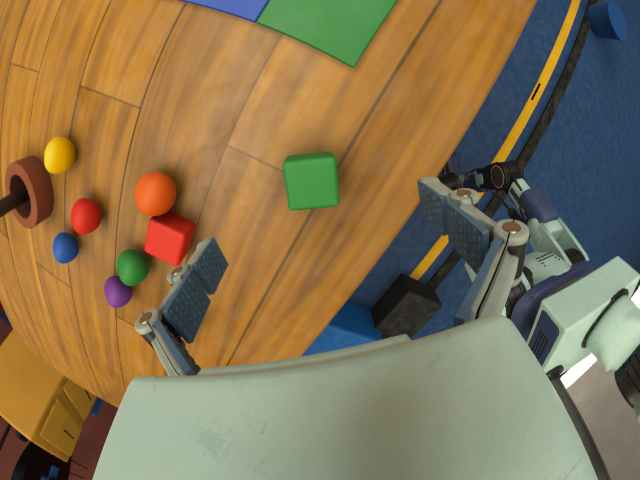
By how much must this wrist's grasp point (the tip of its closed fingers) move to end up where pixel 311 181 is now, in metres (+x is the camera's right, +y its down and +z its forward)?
(-0.007, -0.054, 0.117)

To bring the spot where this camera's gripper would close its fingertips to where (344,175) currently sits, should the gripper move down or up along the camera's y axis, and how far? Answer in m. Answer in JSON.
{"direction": "up", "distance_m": 0.072}

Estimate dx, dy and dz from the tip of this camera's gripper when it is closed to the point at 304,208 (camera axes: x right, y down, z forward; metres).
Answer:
(-0.015, -0.026, 0.133)

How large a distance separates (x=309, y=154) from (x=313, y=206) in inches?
2.45

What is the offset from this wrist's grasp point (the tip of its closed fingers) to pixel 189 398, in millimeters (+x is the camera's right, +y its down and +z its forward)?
(-25, 43, -126)

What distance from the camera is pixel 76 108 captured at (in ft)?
0.82

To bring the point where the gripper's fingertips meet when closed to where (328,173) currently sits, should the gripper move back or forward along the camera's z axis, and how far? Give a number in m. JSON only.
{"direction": "forward", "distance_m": 0.113}

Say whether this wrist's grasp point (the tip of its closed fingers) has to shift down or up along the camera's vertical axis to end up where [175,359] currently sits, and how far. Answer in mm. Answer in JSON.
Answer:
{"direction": "down", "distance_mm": 53}

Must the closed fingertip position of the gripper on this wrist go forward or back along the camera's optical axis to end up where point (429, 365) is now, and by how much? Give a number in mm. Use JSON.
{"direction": "back", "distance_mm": 132}

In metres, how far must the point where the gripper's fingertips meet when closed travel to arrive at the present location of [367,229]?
0.21

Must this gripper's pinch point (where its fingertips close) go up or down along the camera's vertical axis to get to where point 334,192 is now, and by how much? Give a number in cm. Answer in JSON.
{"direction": "up", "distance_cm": 4.3}

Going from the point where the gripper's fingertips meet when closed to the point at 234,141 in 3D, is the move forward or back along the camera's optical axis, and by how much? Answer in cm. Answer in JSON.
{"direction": "forward", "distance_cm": 13.3}

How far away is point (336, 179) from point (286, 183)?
56 mm

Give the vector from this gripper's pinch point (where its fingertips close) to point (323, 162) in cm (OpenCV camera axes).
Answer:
(0.6, -7.3, 10.7)

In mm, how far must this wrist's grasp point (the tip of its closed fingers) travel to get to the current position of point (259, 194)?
192

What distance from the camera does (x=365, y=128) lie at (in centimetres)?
30.1

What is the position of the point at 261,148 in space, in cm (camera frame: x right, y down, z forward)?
(-7.2, -11.3, 30.9)

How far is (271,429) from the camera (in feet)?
0.12

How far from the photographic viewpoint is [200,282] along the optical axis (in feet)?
0.49

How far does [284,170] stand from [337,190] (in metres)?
0.06
